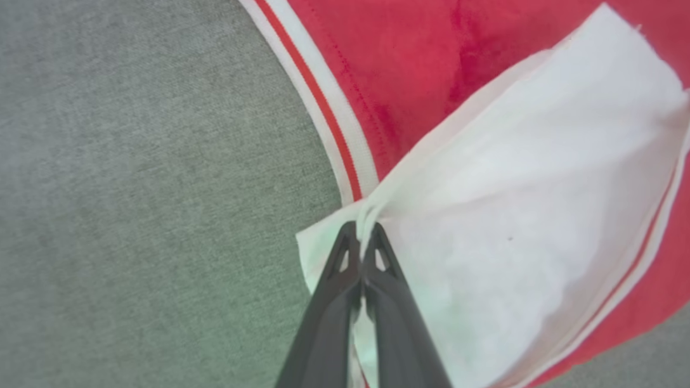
How far apart are the point at (105,163) and the point at (224,89) in real space, point to point?
(1) 10.5 cm
(2) 18.0 cm
(3) 6.1 cm
=> (3)
How far is the point at (224,89) from where the picture was taken?
(1) 13.7 cm
(2) 26.9 cm
(3) 7.0 cm
=> (1)
Compute the depth of the point at (97,340) in camera coordinates.
(1) 7.9 cm
(2) 27.7 cm
(3) 14.8 cm
=> (3)
Work out how far the point at (105,163) is from the camera's viewpoint.
(1) 32.0 cm
(2) 21.2 cm
(3) 14.0 cm
=> (3)
What's the depth of the point at (439,72) in this frame?
(1) 7.4 cm
(2) 13.3 cm
=> (2)
Give the depth of the point at (139,368) relative to the camera.
(1) 14.8 cm
(2) 21.3 cm
=> (1)
Would the point at (410,61) be more than 6 cm from the camera in this shot?
(1) No
(2) Yes
=> (2)
